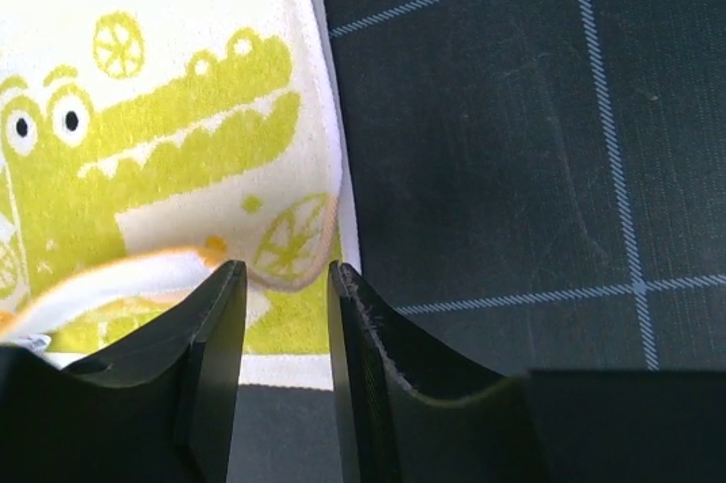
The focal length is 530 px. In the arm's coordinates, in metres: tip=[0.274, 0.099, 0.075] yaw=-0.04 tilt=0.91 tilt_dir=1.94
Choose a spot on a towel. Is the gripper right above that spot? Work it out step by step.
Towel: at (113, 52)
Where the gripper would land: (362, 251)
Offset right in the image ≈ -0.116 m
Offset up in the image ≈ 0.085 m
Image right, in the arm's axes = (cos(yaw), sin(yaw)) = (cos(-0.04), sin(-0.04)) = (0.999, -0.040)
Image up, in the arm's axes = (-sin(yaw), cos(yaw)) = (0.040, 0.999)
Move = offset right × image right + offset up × image up = -0.116 × (0.999, -0.040) + 0.085 × (0.040, 0.999) = (-0.112, 0.090) m
Goal = tip + move = (0.274, 0.099) + (-0.112, 0.090) = (0.162, 0.189) m
Length of the move = √((-0.112)² + 0.090²) = 0.144 m
Lined up (within 0.02 m)? 0.144 ≥ 0.02, so no
